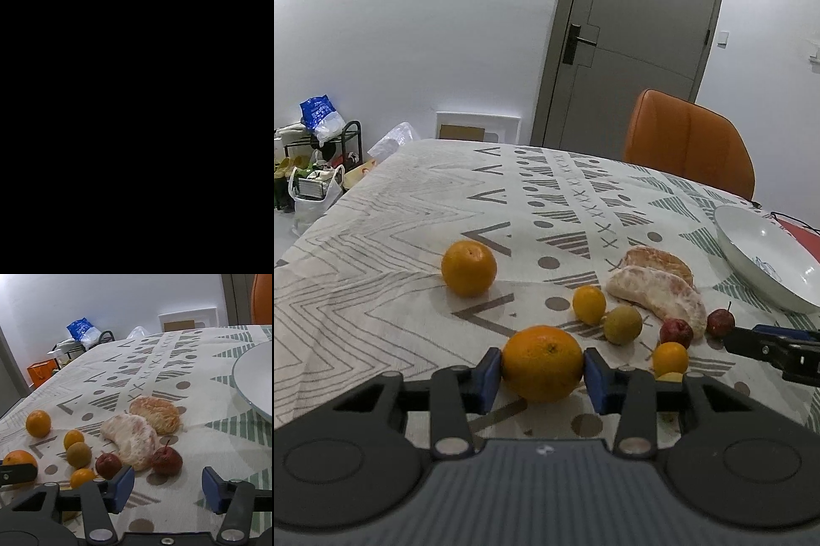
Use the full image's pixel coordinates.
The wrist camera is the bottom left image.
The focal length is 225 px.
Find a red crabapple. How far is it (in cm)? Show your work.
Location: (166, 460)
Edges: (153, 455), (181, 469)
Size in the image = √((181 − 153)² + (469 − 455)²) = 31 px
Physical size ≈ 2.6 cm
Depth = focal length × physical size ÷ size in the image = 225 × 2.6 ÷ 31 = 18.9 cm
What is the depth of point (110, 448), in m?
0.234
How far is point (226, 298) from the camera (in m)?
1.452
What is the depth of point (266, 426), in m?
0.204
